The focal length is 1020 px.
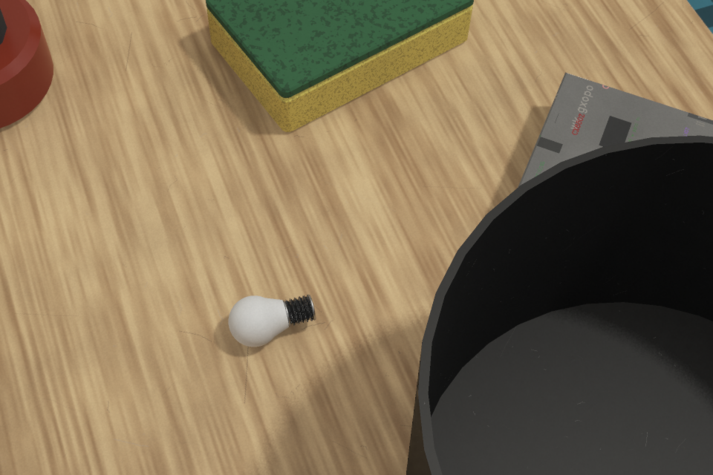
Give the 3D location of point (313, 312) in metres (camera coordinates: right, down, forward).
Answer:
(-0.018, 0.032, 0.430)

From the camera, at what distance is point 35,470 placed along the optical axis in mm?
406

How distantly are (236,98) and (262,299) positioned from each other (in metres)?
0.127

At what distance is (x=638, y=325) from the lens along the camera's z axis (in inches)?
17.43

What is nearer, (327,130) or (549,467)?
(549,467)

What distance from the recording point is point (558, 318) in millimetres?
443

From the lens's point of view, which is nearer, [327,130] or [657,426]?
[657,426]

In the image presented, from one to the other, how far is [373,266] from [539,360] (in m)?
0.084

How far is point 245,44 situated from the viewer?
484 mm

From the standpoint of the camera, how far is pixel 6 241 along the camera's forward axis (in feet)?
1.514

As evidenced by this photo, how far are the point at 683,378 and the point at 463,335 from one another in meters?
0.104

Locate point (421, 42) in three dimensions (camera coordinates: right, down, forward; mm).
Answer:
(32, -96, 507)

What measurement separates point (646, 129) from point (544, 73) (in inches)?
2.84

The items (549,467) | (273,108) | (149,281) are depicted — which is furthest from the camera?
(273,108)

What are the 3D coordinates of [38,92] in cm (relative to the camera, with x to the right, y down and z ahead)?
(-15.4, -7.0, 49.4)

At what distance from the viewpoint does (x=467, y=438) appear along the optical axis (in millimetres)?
413

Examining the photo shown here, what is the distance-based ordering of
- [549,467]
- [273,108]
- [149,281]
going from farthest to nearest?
[273,108]
[149,281]
[549,467]

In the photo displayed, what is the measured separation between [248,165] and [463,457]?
173 millimetres

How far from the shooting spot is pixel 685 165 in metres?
0.367

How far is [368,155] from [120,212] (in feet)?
0.391

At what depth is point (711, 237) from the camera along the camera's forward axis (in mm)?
401

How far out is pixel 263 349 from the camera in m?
0.436
